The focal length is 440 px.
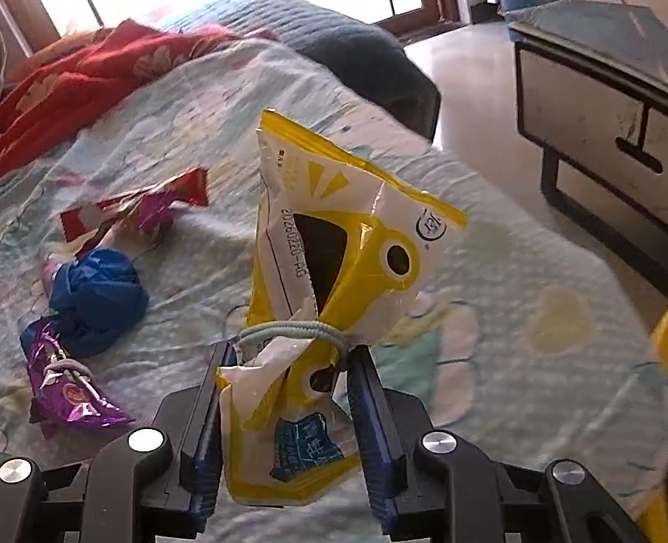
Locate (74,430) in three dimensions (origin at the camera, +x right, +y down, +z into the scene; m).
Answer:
(-0.130, 0.083, 0.185)

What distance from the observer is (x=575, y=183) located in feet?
2.975

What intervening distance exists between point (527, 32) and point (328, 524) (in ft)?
2.740

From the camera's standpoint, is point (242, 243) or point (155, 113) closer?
point (242, 243)

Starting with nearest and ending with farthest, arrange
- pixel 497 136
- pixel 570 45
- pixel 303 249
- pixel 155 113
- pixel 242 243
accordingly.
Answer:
pixel 303 249 < pixel 242 243 < pixel 155 113 < pixel 570 45 < pixel 497 136

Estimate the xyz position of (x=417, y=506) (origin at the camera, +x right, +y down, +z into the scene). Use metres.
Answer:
(0.015, 0.041, 0.068)

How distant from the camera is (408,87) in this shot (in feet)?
2.398

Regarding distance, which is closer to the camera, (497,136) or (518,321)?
(518,321)

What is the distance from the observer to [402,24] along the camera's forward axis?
5.787 ft

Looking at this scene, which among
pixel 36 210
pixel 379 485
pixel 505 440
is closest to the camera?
pixel 379 485

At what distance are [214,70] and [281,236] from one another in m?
0.392

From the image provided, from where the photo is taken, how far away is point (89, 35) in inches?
41.08

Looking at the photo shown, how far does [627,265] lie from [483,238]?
80.3cm

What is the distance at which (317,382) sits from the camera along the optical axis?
4.01 inches

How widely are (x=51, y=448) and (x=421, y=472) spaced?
199mm

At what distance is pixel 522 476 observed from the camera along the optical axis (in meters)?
0.077

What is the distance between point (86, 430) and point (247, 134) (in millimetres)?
244

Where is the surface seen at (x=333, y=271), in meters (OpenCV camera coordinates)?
(0.000, 0.000, 0.111)

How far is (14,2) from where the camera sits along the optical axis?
3.326 ft

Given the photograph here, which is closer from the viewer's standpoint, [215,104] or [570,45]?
[215,104]

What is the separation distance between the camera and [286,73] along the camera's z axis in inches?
14.95

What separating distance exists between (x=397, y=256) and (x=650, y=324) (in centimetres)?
84.7

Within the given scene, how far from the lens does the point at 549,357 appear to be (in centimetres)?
16.0
